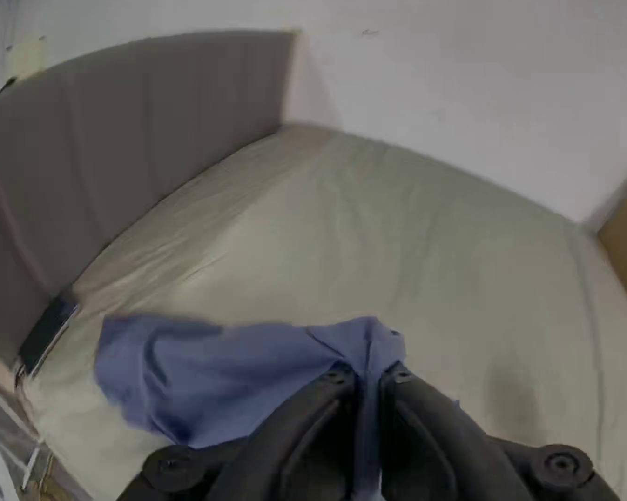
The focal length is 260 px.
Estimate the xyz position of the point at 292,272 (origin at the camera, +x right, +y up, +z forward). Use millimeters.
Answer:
(-36, -36, 441)

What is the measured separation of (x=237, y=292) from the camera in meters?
0.403

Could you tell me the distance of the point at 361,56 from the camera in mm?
770

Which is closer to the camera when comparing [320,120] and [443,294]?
[443,294]

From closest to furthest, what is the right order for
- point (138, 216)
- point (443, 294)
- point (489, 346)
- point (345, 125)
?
point (489, 346) → point (443, 294) → point (138, 216) → point (345, 125)

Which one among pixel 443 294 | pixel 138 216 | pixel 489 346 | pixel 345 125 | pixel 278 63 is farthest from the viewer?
pixel 345 125

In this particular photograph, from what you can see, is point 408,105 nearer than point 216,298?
No

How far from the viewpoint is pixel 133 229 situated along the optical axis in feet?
1.585

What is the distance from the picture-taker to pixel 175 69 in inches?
16.74

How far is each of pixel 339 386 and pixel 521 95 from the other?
3.424ft

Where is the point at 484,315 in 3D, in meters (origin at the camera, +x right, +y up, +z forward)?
(0.305, -0.120, 0.399)

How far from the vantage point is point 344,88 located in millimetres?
869

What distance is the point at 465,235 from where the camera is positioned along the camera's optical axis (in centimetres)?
56.7

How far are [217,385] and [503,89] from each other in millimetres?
1087

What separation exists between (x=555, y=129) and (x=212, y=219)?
3.710 ft

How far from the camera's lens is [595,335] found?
0.350 meters

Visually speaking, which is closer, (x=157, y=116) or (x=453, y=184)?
(x=157, y=116)

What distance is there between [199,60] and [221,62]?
0.076 metres

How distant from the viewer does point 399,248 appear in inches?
19.95

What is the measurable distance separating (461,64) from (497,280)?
2.397ft

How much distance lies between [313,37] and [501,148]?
0.819 m

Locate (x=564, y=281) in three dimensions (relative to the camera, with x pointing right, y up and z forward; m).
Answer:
(0.656, -0.085, 0.477)

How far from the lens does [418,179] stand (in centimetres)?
73.9
